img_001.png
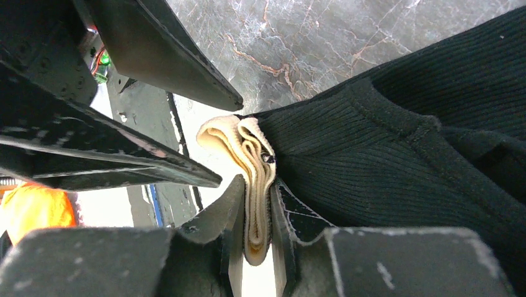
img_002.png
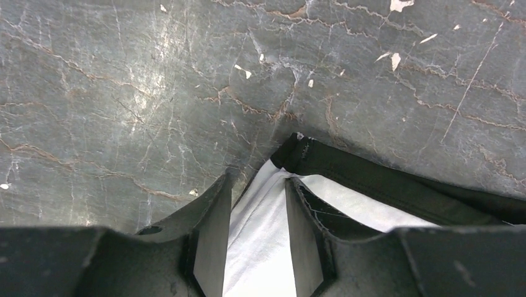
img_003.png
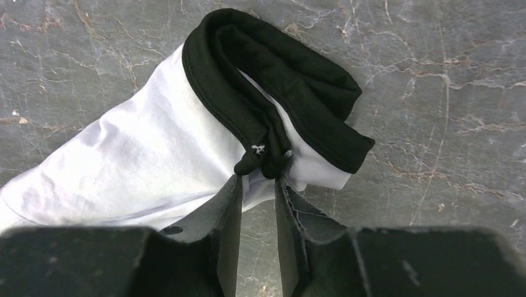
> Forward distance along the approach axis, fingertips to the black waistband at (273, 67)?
About 1.6 inches
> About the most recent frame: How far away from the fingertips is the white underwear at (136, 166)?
About 2.7 inches
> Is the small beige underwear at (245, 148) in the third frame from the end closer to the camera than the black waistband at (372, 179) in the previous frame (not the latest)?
Yes
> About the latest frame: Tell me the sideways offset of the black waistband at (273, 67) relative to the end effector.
0.3 inches to the right
